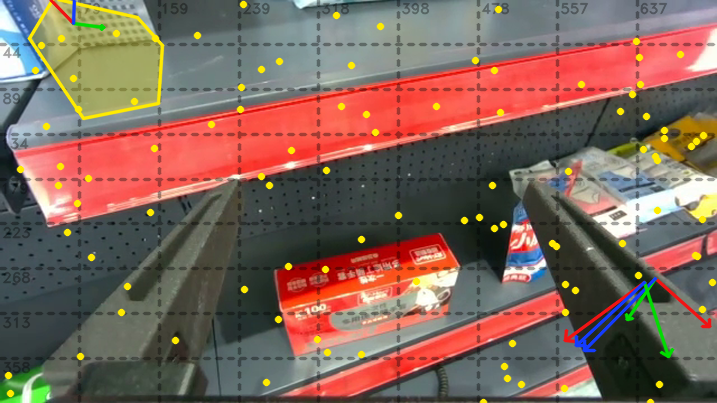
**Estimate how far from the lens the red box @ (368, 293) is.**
18.2 inches

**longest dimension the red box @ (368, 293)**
9.3 inches

